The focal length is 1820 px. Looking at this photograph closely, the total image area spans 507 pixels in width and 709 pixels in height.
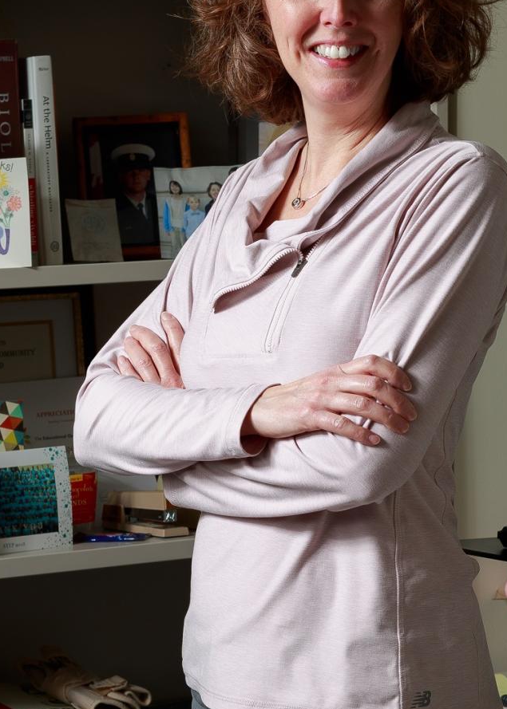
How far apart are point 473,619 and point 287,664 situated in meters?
0.19

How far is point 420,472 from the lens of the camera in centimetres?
170

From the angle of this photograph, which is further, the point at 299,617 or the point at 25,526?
the point at 25,526

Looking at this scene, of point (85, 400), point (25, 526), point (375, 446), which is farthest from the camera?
point (25, 526)

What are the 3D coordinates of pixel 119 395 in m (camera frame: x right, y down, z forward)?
(-0.14, 0.04, 1.89)

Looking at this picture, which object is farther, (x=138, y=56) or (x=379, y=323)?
(x=138, y=56)

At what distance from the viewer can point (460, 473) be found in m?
2.91

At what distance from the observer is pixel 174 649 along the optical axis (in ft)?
9.84

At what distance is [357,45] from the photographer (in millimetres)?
1818

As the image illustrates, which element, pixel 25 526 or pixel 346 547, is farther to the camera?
pixel 25 526

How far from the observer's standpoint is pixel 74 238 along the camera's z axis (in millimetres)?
2767

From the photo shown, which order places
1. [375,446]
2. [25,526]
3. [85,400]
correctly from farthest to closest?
[25,526] > [85,400] > [375,446]

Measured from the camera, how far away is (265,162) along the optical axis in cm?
196

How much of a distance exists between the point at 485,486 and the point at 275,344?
121 cm

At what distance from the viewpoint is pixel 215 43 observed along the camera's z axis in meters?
2.05

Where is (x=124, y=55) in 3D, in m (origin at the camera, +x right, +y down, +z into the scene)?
(-0.20, -0.48, 2.96)

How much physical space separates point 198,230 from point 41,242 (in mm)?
697

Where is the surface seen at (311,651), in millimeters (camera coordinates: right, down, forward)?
(53, 271, 1651)

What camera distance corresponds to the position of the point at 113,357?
78.9 inches

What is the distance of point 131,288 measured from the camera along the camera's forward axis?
9.71 feet

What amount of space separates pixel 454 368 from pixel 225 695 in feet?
1.23

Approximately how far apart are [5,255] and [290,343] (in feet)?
3.04

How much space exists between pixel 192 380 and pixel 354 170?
0.28 metres
